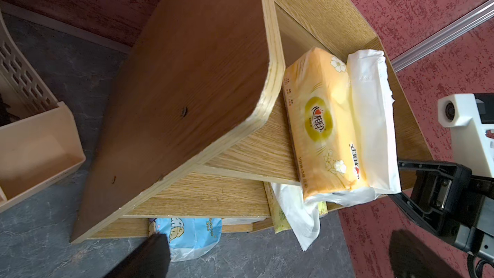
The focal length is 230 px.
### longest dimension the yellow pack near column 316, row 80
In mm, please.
121mm

